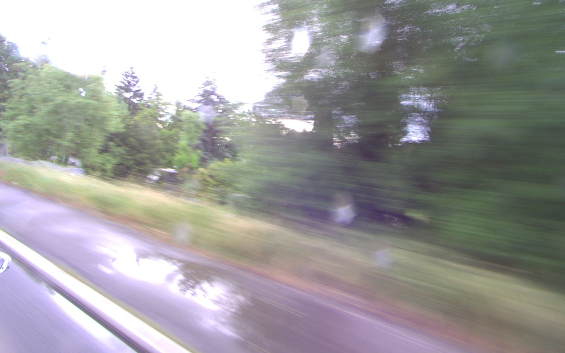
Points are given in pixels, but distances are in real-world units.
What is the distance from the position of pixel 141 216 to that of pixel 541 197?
22.3ft

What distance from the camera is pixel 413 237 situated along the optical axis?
4707mm

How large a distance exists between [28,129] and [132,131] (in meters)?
5.05

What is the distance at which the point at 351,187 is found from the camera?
16.3ft

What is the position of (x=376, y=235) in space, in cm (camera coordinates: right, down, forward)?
(146, 77, 455)

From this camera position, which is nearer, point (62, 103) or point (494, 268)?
point (494, 268)

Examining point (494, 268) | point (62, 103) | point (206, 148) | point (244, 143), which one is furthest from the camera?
point (206, 148)

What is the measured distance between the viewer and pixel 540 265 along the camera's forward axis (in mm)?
3535

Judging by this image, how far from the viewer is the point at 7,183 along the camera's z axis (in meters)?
10.8

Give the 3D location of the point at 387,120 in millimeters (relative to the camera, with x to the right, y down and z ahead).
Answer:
(1608, -961, 4503)

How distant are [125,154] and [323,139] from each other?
15.8 m

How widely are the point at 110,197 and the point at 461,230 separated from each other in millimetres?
6966

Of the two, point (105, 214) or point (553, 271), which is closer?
point (553, 271)

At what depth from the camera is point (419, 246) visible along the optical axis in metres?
4.23

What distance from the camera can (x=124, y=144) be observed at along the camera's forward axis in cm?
1854

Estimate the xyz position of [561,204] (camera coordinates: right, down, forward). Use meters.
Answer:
(3.24, 0.22, 3.39)

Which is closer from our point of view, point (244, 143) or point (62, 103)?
point (244, 143)

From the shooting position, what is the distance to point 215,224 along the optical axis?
17.0ft

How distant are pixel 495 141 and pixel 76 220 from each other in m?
7.73

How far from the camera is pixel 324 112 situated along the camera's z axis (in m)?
4.79

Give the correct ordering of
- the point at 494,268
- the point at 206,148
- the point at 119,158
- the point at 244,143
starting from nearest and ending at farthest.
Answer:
the point at 494,268 < the point at 244,143 < the point at 119,158 < the point at 206,148

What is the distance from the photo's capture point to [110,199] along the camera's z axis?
7.04 metres

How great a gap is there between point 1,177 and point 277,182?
12.8m
